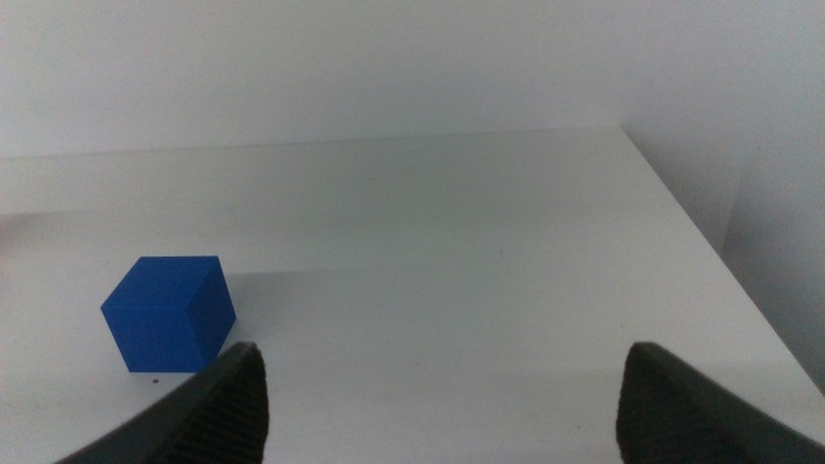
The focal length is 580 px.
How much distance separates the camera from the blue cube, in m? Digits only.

0.317

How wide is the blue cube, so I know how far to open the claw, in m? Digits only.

0.076

